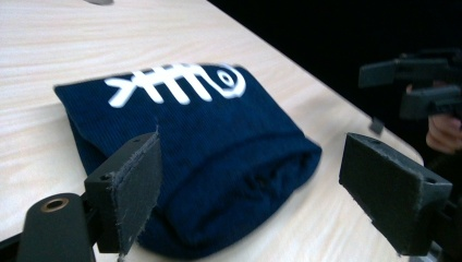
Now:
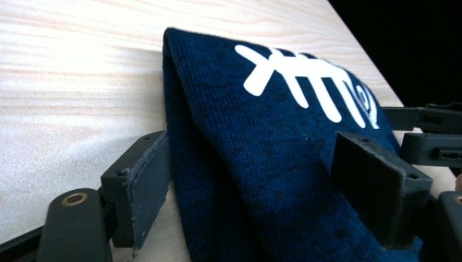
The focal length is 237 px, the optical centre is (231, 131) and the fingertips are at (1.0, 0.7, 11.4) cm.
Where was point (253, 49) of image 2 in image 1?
[119, 78]
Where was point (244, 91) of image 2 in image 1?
[110, 107]
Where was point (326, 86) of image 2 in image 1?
[178, 83]
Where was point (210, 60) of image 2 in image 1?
[86, 96]
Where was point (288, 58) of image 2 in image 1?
[147, 74]
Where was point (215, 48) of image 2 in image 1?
[89, 87]
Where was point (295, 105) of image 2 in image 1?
[153, 103]
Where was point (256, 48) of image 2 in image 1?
[122, 76]
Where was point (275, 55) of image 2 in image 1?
[137, 76]
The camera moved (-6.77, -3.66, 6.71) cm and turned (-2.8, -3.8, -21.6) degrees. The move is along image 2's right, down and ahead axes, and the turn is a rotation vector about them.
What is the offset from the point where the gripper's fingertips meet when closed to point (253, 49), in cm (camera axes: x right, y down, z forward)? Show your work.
Same point in image 1: (119, 78)
Lens distortion: small
With the camera's turn undone = (119, 78) rotated by (2.8, 3.8, 21.6) degrees = (165, 33)
Disparity in x = 165 - 253 = -88 px
Pixels from centre = 165 - 231 = -66 px
Depth = (focal length · move right - pixels from centre · move ahead) / disparity = (237 · (-6.77) - (-66) · 6.71) / (-88) = (-1604.49 - (-442.86)) / (-88) = -1161.63 / (-88) = 13.2 cm
Right of the camera = (x - centre x) · depth / focal length = (253 - 231) · 13.2 / 237 = 1.2 cm
Down from the camera = (y - centre y) · depth / focal length = (49 - 131) · 13.2 / 237 = -4.6 cm
Offset = (right, down, depth) - fingertips = (1.2, -4.6, 13.2) - (1.0, 0.7, 11.4) = (0.2, -5.3, 1.8) cm
If I closed now, would that point be between the fingertips? no
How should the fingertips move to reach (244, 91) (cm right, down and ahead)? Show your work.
Same point in image 1: (110, 107)
Lens distortion: small
With the camera's turn undone = (110, 107) rotated by (2.8, 3.8, 21.6) degrees = (147, 57)
Disparity in x = 147 - 244 = -97 px
Pixels from centre = 147 - 231 = -84 px
Depth = (focal length · move right - pixels from centre · move ahead) / disparity = (237 · (-6.77) - (-84) · 6.71) / (-97) = (-1604.49 - (-563.64)) / (-97) = -1040.85 / (-97) = 10.7 cm
Right of the camera = (x - centre x) · depth / focal length = (244 - 231) · 10.7 / 237 = 0.6 cm
Down from the camera = (y - centre y) · depth / focal length = (91 - 131) · 10.7 / 237 = -1.8 cm
Offset = (right, down, depth) - fingertips = (0.6, -1.8, 10.7) - (1.0, 0.7, 11.4) = (-0.4, -2.5, -0.7) cm
If I closed now, would that point be between the fingertips? no
